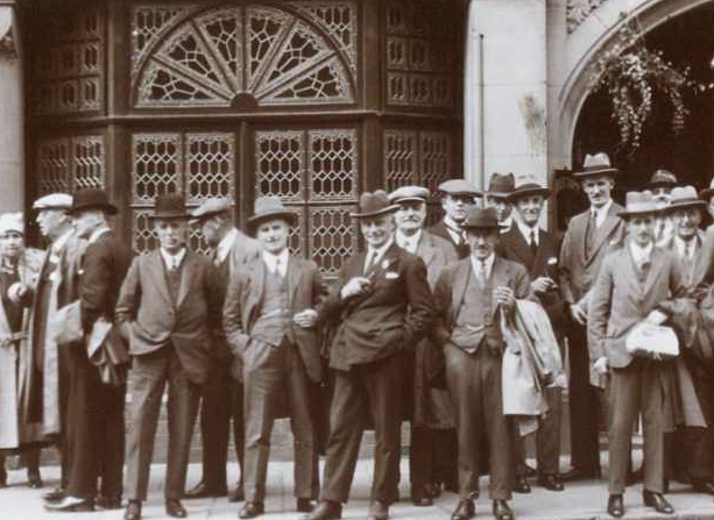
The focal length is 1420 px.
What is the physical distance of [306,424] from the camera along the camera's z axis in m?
10.1

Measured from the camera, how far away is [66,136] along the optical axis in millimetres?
13380

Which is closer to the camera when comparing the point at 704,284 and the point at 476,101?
the point at 704,284

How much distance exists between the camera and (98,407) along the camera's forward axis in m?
10.3

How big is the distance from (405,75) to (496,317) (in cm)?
420

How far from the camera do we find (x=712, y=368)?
10.4 m

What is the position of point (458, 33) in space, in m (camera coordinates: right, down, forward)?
(0.97, -2.17, 13.50)

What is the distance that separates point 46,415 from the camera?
36.2 feet

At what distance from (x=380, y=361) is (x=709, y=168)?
7053mm

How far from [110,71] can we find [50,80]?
68 centimetres

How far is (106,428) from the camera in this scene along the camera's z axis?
34.2ft

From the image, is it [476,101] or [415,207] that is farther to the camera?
[476,101]

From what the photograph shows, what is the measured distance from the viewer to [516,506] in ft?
33.4

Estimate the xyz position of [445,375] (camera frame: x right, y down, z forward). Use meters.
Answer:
(0.63, 0.82, 10.05)

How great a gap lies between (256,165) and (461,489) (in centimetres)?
456

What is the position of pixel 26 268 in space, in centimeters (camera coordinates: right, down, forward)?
(-271, 7, 1167)

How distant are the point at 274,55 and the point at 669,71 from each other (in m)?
3.67

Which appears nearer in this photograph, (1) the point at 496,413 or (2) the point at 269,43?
(1) the point at 496,413

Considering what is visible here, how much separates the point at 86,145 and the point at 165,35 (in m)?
1.27

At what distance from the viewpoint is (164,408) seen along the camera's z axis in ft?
44.9

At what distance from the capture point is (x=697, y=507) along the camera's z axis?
32.4 feet
